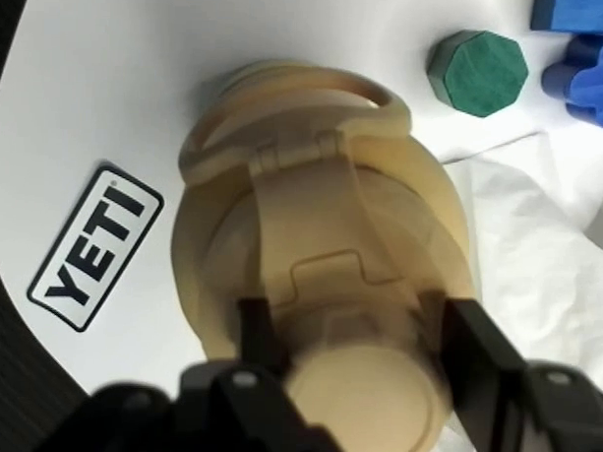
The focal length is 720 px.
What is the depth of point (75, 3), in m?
0.386
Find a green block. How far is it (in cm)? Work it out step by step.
Pixel: (477, 67)
Endpoints: (431, 55), (521, 88)
Apparent size = √((521 - 431)² + (88 - 55)²) = 96 px
Real size ≈ 4.9 cm
Distance = focal length · real size / apparent size = 720 · 4.9 / 96 = 36.8 cm
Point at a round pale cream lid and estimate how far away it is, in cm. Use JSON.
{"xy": [368, 392], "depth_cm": 15.6}
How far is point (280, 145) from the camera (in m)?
0.199
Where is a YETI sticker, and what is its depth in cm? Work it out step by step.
Pixel: (101, 236)
Endpoints: (63, 229), (125, 266)
Apparent size = √((125 - 63)² + (266 - 229)²) = 72 px
Real size ≈ 4.3 cm
Distance = focal length · real size / apparent size = 720 · 4.3 / 72 = 43.0 cm
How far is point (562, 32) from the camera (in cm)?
35.6
